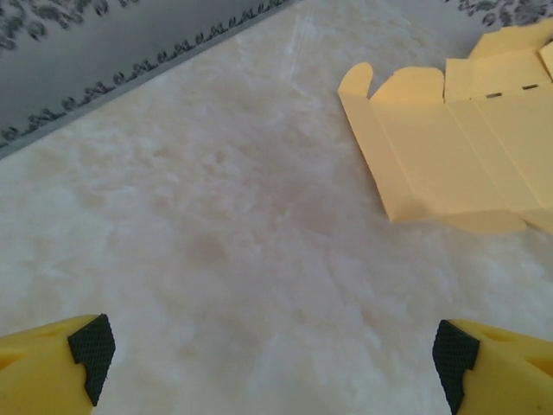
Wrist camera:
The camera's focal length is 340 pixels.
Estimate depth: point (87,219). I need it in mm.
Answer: 244 millimeters.
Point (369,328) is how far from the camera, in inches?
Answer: 9.5 inches.
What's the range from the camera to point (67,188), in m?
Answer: 0.252 meters.
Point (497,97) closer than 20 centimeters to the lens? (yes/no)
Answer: No.
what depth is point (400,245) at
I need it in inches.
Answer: 11.1 inches.
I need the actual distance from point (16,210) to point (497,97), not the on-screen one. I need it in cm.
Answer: 49.2 centimeters.
